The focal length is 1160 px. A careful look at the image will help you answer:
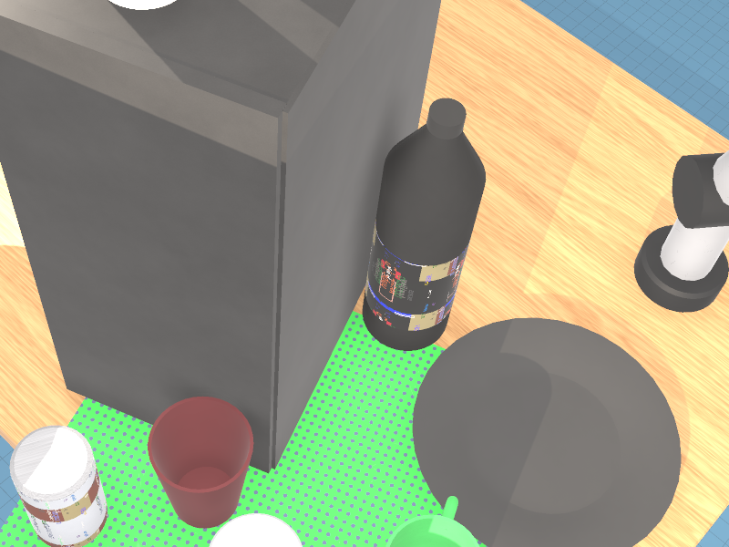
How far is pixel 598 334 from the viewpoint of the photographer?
1.167 meters

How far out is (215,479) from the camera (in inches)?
41.90

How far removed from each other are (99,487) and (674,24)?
217.4 cm

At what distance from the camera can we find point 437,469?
107.6 cm

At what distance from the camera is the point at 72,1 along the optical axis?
69.2cm

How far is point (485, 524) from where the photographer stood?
1.050m

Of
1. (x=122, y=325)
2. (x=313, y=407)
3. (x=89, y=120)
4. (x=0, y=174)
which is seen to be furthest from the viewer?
(x=0, y=174)

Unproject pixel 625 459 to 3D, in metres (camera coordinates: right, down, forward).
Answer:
(0.249, 0.178, 1.106)

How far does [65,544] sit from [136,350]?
0.611 ft

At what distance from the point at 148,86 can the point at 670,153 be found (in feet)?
2.645

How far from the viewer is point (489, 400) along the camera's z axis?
113.1cm

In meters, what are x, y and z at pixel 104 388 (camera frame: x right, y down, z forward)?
(-0.240, 0.106, 1.069)

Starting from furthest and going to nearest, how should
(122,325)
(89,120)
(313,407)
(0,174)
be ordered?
1. (0,174)
2. (313,407)
3. (122,325)
4. (89,120)

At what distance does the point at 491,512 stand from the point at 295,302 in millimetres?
316

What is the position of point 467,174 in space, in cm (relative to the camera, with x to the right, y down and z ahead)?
(8.5, -8.2, 95.7)

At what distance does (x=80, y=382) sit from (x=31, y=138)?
0.363 m

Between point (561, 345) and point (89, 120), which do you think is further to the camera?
point (561, 345)

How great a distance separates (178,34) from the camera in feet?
2.247

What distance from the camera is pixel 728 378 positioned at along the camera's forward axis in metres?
1.171

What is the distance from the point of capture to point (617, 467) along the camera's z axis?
1103mm

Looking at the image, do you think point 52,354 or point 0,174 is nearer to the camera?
point 52,354

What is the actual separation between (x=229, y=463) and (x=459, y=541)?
8.84 inches

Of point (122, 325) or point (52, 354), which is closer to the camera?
point (122, 325)
